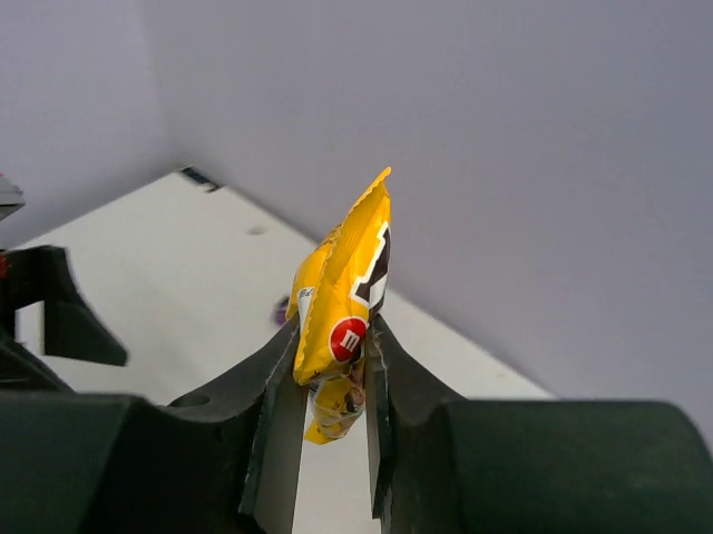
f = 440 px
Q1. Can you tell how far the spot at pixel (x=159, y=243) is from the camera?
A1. 79.8 cm

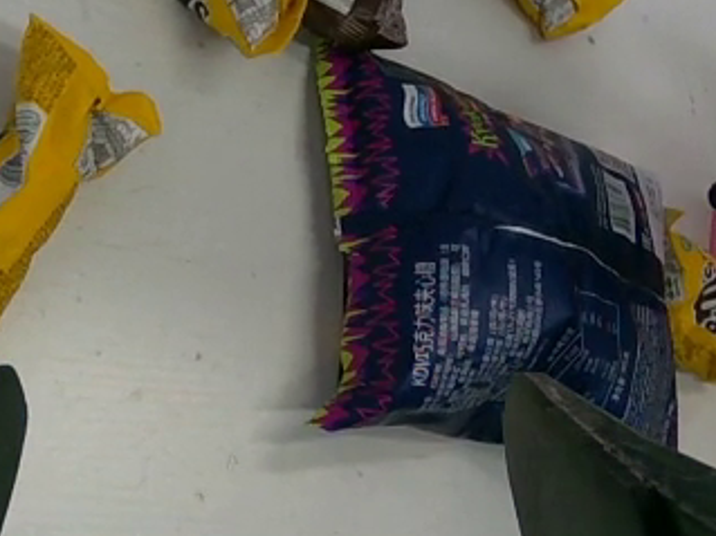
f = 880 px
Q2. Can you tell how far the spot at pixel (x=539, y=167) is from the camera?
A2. 42.3 cm

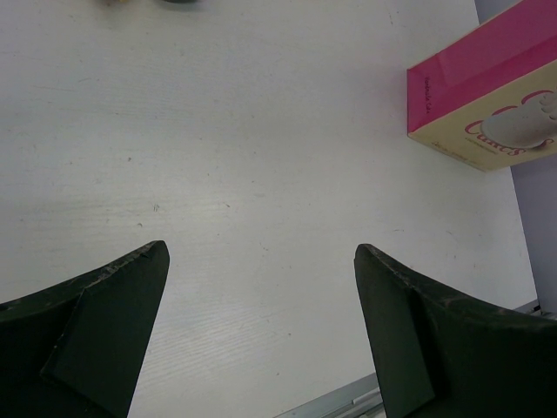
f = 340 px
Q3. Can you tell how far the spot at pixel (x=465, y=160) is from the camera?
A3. 53.2 cm

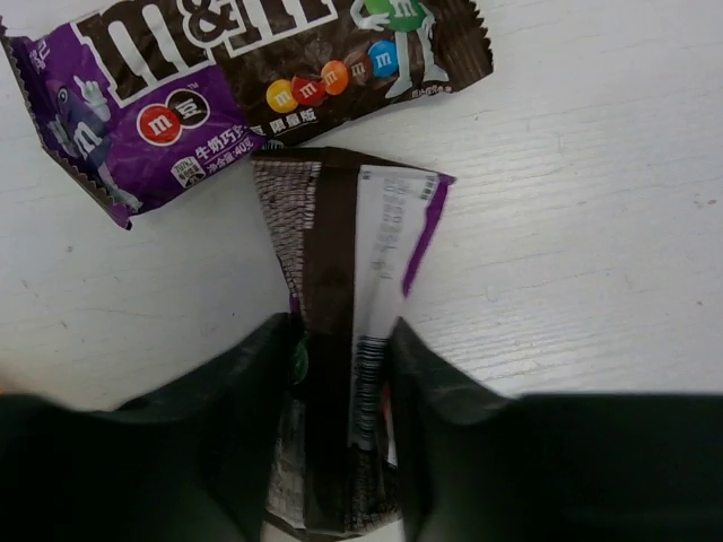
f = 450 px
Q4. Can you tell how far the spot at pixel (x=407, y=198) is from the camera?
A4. 12.4 cm

